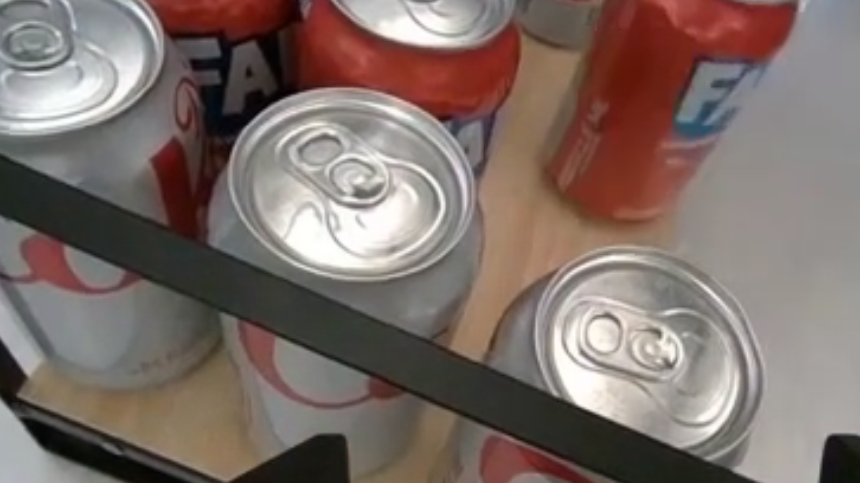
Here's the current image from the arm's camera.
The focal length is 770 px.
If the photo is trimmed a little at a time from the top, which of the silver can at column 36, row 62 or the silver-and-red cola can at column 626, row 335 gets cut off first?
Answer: the silver can
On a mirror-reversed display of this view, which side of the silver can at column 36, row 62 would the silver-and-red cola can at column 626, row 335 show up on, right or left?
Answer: left
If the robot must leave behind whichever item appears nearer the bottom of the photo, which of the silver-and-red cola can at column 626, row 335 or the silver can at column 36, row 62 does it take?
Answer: the silver can
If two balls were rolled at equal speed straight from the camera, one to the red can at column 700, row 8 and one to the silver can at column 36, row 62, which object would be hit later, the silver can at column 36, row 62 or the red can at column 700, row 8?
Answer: the red can
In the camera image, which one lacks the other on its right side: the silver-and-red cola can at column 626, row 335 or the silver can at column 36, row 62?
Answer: the silver-and-red cola can
